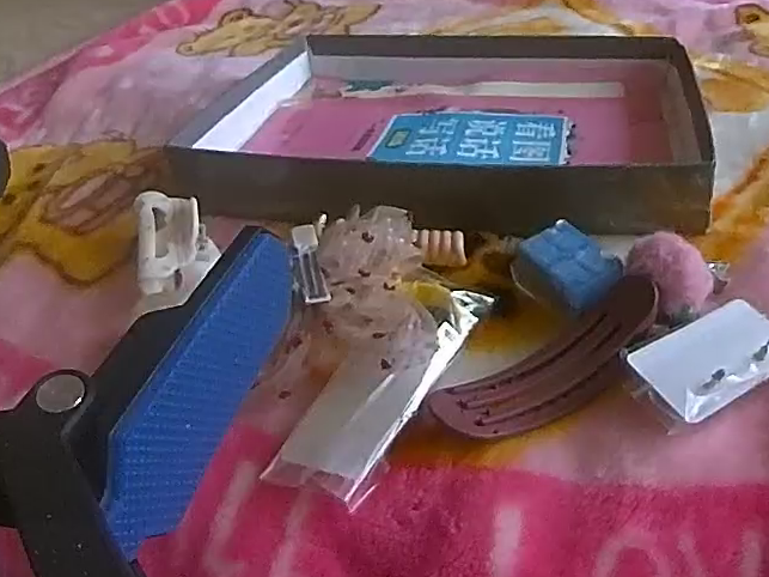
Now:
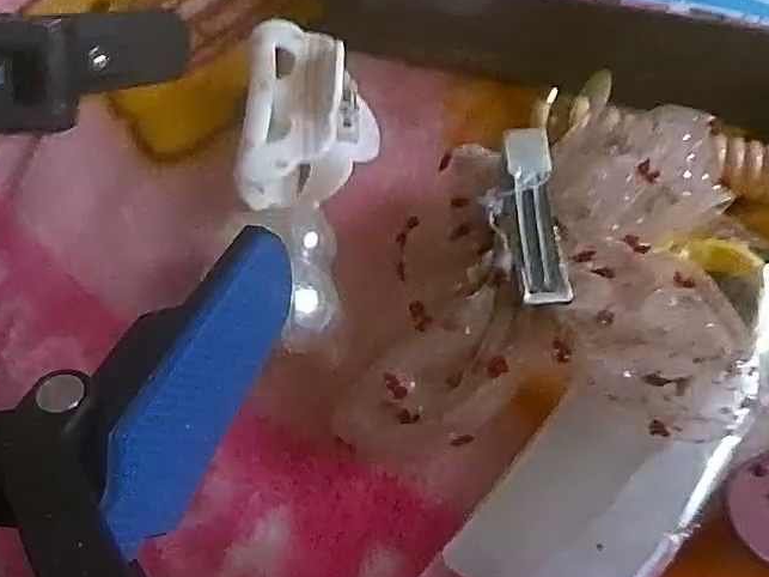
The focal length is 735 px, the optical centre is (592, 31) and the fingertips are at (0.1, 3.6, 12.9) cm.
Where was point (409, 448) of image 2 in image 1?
[256, 404]
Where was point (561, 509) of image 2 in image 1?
[339, 415]
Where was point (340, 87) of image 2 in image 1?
[196, 228]
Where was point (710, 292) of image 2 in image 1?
[412, 301]
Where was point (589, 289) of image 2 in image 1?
[339, 295]
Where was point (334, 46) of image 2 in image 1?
[190, 203]
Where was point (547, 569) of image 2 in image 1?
[334, 444]
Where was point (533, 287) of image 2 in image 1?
[310, 296]
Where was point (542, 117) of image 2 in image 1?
[319, 232]
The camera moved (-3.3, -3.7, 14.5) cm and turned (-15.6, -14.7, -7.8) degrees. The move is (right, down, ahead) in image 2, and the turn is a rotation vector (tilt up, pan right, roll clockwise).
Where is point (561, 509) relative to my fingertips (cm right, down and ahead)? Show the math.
Match in image 1: (339, 415)
Lens distortion: large, but it mostly cancels out here
Without the rotation = (339, 415) rotated by (15.6, 14.7, 7.8) degrees = (520, 154)
Disparity in y = 154 - 509 = -355 px
Pixels from centre = 154 - 31 = 123 px
Depth = (focal length * move down - pixels from centre * move ahead) / disparity = (735 * (-3.7) - 123 * 14.5) / (-355) = (-2719.5 - 1783.5) / (-355) = -4503 / (-355) = 12.7 cm
Right of the camera ≈ -0.6 cm
Down from the camera ≈ 9.8 cm
Offset = (right, down, depth) - fingertips = (-0.6, 9.8, 12.7) - (0.1, 3.6, 12.9) = (-0.7, 6.2, -0.2) cm
If I closed now, would that point be between the fingertips? no
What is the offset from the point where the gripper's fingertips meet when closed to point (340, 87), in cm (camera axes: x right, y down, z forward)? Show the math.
Match in image 1: (196, 228)
Lens distortion: too large to triangulate
Estimated depth ≈ 20.9 cm
Right of the camera ≈ -7.5 cm
Down from the camera ≈ 1.7 cm
Offset = (right, down, depth) - fingertips = (-7.5, 1.7, 20.9) - (0.1, 3.6, 12.9) = (-7.6, -1.9, 8.0) cm
If I closed now, would that point be between the fingertips? no
